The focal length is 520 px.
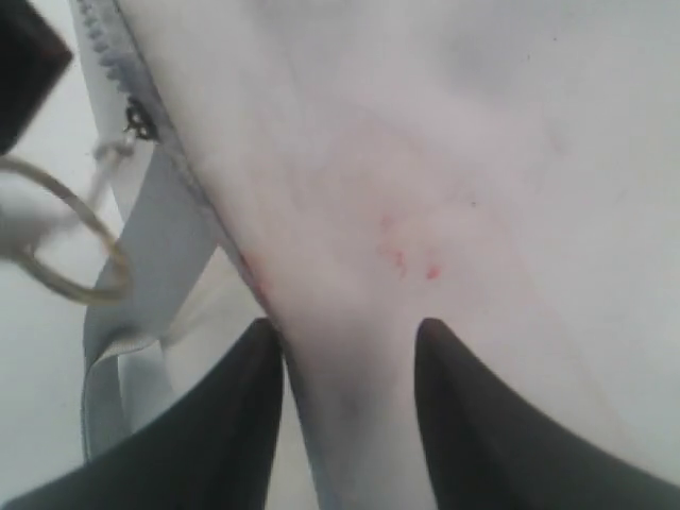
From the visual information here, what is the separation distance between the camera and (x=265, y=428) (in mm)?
102

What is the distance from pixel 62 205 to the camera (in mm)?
275

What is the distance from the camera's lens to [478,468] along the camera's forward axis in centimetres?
7.5

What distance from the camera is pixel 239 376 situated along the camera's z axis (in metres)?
0.093

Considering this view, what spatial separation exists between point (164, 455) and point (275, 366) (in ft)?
0.145

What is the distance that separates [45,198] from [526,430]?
0.274m

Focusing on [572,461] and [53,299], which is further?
[53,299]

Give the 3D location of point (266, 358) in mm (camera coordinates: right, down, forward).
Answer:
(-14, 25, 102)

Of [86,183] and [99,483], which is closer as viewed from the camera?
[99,483]

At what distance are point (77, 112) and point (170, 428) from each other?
0.845 ft

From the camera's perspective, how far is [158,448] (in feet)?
0.233

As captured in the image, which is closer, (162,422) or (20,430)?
(162,422)

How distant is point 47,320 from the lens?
26.1 cm

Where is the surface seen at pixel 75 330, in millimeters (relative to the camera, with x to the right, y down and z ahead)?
(-129, 50, 259)

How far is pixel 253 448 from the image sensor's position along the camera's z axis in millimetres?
94

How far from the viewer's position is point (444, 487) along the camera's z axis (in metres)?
0.097

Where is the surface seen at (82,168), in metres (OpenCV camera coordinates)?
(-0.135, -0.032, 0.278)

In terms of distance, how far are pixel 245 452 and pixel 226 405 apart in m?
0.011

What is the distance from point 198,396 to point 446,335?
52 millimetres

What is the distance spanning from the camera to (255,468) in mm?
96

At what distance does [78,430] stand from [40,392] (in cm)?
2.7
